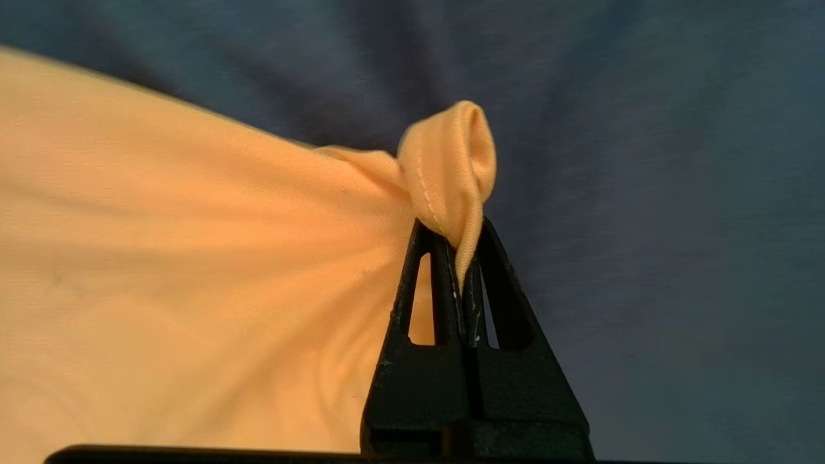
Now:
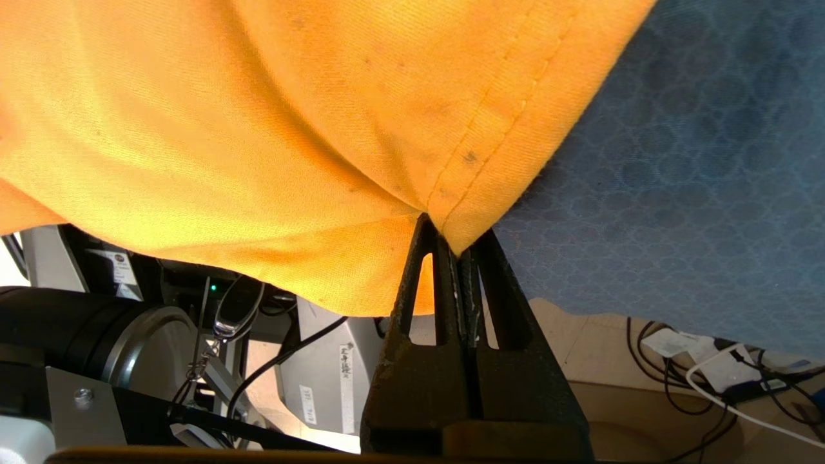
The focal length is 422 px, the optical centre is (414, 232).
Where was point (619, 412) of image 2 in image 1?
out of view
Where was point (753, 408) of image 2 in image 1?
out of view
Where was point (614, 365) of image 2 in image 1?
out of view
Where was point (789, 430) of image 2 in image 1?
out of view
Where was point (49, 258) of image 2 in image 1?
out of view
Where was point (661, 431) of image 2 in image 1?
out of view
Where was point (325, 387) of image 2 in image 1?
out of view
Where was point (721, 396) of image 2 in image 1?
out of view
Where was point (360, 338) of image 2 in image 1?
out of view
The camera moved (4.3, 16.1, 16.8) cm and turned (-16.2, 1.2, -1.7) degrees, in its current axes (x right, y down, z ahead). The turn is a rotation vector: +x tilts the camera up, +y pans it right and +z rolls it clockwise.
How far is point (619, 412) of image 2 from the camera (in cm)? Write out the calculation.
In image 1: out of view, so can't triangulate
Depth by eye ≈ 104.5 cm
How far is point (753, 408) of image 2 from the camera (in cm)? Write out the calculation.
In image 1: out of view, so can't triangulate
Depth by eye ≈ 92.2 cm
